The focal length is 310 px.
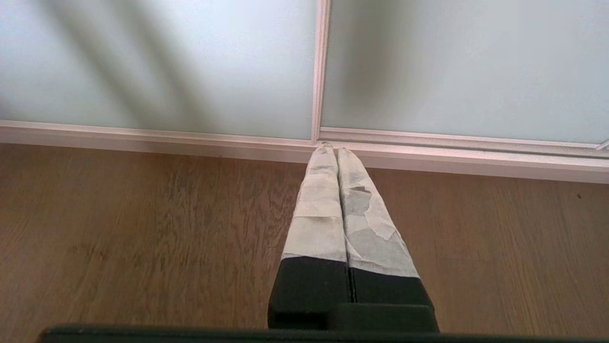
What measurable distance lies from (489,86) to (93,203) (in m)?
0.92

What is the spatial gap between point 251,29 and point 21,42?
16.08 inches

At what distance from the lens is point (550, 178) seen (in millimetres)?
827

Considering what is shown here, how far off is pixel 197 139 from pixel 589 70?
2.612ft

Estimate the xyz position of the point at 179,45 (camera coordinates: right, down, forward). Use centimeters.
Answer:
(-21.5, -21.7, 51.5)

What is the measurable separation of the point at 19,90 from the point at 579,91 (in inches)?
43.97

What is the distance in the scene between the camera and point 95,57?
1.790 feet

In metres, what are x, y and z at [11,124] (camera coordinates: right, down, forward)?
(-0.740, -0.121, 0.759)

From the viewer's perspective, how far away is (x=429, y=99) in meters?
0.59

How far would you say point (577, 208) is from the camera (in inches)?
31.35

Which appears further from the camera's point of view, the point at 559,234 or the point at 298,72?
the point at 559,234

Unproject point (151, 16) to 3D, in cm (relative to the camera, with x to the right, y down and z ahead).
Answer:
(-23.9, -24.1, 46.7)

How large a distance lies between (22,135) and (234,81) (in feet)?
2.09

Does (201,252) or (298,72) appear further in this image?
(201,252)

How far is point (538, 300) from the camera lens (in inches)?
27.07

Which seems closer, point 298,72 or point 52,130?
point 298,72

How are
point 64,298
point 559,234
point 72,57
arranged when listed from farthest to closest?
point 559,234 → point 64,298 → point 72,57

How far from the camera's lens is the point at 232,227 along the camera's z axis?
0.74m

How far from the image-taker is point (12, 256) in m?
0.69

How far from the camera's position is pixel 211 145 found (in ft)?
2.55

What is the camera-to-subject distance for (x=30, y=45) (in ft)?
1.73

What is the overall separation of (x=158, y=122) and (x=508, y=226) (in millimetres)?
907

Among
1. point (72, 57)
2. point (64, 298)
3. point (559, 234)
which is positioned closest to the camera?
point (72, 57)
